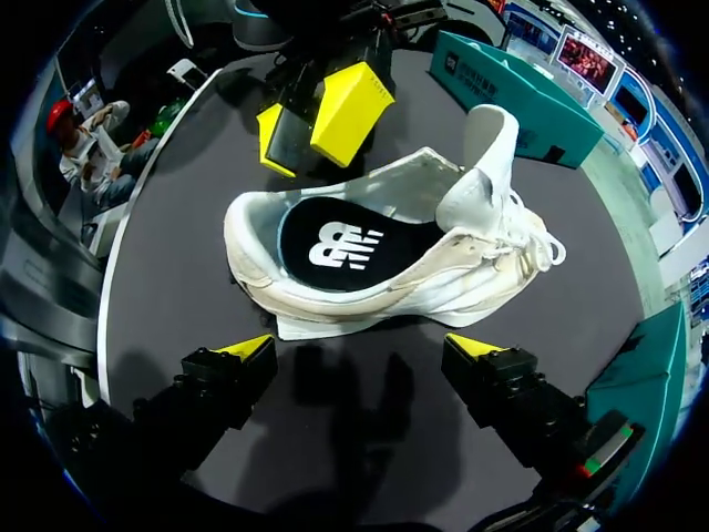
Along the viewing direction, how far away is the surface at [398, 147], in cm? 30.0 centimeters.
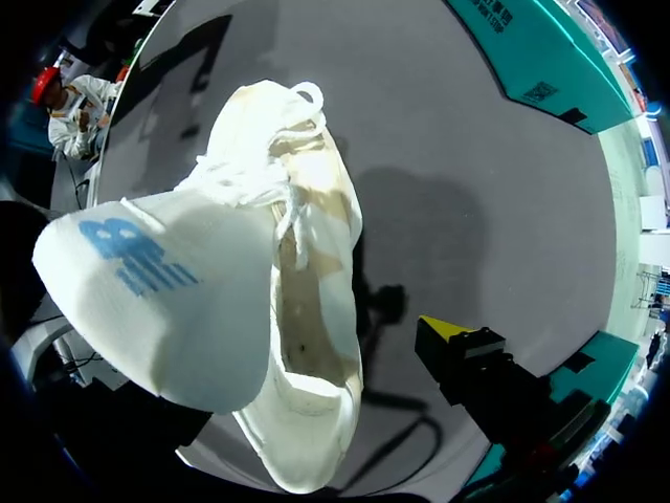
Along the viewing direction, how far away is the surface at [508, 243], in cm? 17.7 centimeters.
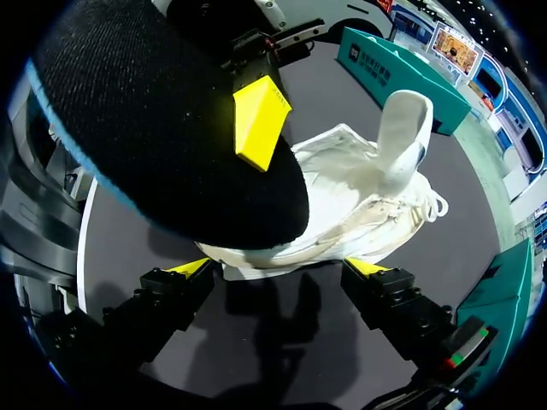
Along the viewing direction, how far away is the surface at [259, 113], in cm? 7.1 centimeters.
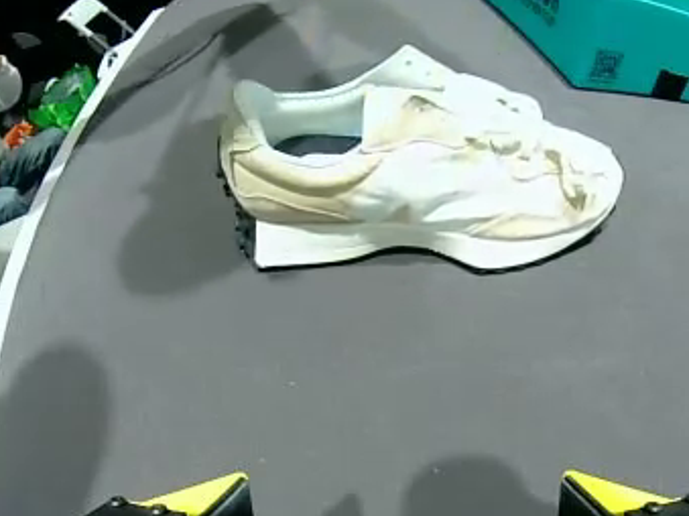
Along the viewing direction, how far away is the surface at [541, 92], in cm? 43.7 centimeters.
